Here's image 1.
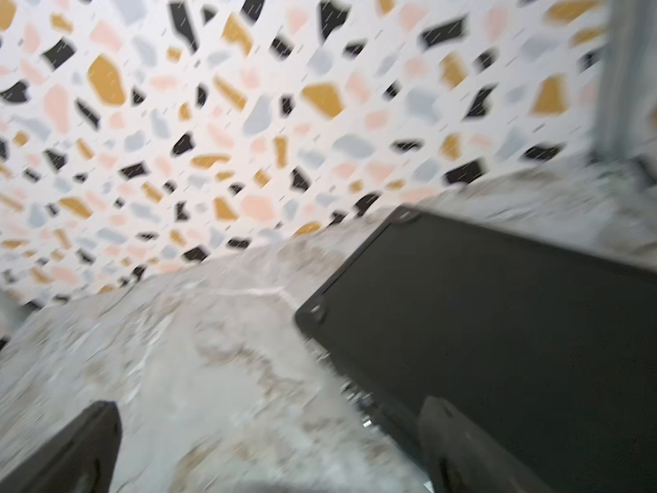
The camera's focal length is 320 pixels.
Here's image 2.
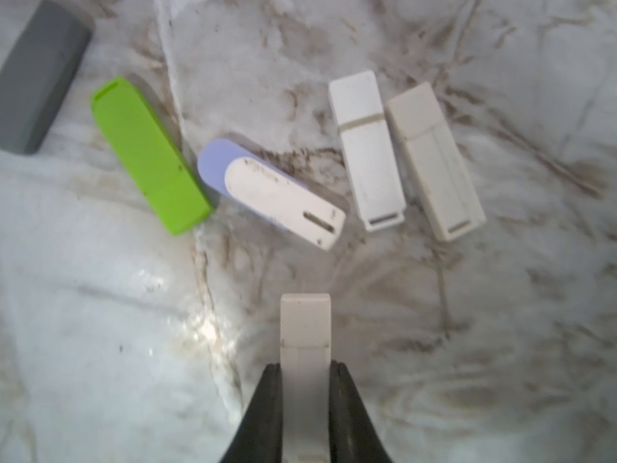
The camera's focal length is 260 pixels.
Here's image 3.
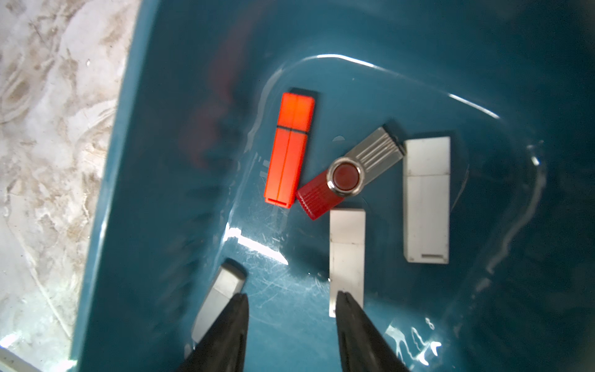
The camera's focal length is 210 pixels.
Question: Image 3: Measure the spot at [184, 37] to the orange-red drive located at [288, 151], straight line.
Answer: 0.060 m.

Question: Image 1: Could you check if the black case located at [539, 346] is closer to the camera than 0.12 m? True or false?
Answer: False.

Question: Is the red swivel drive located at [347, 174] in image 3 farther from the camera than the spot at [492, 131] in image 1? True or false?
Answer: False.

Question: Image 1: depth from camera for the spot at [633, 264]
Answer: 0.291 m.

